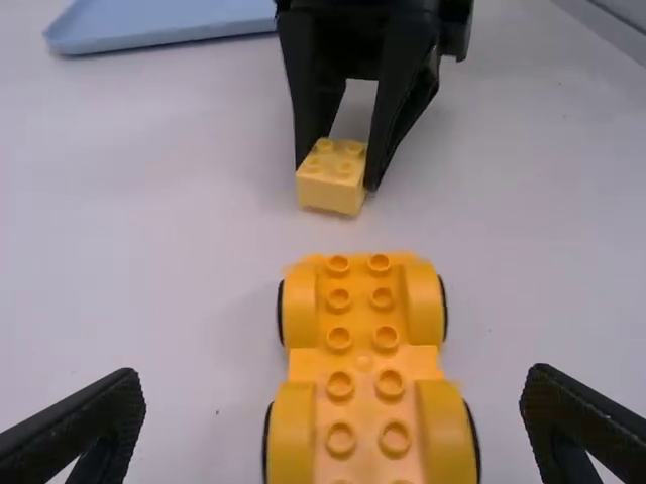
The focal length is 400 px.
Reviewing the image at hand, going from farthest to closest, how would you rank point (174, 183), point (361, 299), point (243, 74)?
point (243, 74), point (174, 183), point (361, 299)

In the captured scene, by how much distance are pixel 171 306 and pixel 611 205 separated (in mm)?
225

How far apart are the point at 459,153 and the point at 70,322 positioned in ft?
0.73

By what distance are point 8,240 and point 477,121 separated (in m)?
0.29

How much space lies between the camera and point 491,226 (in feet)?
0.65

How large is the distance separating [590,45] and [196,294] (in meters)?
0.36

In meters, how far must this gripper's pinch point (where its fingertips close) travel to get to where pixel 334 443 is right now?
0.03

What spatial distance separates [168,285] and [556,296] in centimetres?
17.5

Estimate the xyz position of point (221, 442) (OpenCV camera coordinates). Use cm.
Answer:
(-3.9, 6.9, 13.8)

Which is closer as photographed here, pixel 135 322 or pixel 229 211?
pixel 135 322

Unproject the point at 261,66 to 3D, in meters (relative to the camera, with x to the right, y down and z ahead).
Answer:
(-0.059, -0.151, 0.328)

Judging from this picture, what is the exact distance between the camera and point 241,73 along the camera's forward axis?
32.2 cm

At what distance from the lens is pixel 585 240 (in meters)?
0.19

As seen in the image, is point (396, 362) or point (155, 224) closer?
point (396, 362)

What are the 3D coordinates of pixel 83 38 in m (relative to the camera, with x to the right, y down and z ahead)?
(-0.226, -0.189, 0.355)

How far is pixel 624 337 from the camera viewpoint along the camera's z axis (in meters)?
0.16

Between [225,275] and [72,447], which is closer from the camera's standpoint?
[72,447]

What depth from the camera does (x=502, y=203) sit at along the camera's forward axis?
20.8 centimetres

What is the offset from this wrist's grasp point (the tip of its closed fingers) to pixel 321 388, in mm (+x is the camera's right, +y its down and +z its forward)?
(-4, 12, 32)

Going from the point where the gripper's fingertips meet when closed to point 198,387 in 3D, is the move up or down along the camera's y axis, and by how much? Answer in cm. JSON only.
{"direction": "down", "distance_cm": 2.0}

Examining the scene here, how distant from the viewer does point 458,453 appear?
0.10 metres

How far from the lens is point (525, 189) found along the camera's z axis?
8.43 inches

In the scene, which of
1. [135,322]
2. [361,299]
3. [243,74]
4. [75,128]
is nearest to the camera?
[361,299]

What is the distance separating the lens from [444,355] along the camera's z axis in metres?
0.15

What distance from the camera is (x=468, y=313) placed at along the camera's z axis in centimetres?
16.7

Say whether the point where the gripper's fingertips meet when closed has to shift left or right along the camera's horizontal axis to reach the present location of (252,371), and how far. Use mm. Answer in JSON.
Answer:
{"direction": "left", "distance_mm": 31}

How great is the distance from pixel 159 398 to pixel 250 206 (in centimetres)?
10.7
